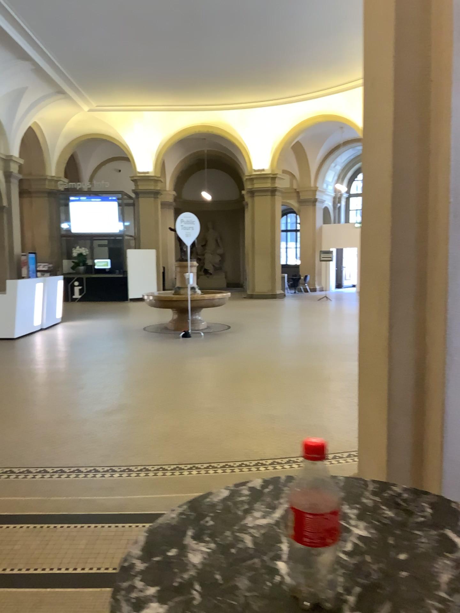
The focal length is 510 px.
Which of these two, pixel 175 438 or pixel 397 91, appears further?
pixel 175 438

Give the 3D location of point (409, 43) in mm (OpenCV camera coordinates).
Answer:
(810, -1151, 2295)

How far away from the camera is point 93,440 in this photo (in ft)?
14.1

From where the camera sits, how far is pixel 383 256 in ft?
8.05

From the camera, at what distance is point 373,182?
8.14 ft

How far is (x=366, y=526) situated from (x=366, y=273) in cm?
193

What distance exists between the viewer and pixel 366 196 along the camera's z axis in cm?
257

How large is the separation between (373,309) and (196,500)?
74.2 inches

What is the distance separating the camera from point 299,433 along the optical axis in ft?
14.5

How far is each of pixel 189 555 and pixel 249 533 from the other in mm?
106

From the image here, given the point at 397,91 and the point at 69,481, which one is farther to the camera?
the point at 69,481

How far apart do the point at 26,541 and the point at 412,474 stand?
2.08 m

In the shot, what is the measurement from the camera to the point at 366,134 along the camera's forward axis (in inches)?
102

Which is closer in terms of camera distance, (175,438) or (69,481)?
(69,481)

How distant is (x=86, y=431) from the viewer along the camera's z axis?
4.49 metres

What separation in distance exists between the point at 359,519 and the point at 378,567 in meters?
0.12

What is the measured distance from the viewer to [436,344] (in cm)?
228

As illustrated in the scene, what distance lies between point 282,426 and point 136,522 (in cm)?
188

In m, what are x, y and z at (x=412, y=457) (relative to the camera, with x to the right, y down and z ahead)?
(0.89, 0.77, 2.49)

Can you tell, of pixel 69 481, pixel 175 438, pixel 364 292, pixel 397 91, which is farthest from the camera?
pixel 175 438

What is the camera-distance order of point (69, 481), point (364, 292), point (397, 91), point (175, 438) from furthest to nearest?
point (175, 438) → point (69, 481) → point (364, 292) → point (397, 91)

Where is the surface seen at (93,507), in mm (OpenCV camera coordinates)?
(-840, 1289, 3172)

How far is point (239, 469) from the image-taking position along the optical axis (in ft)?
12.5
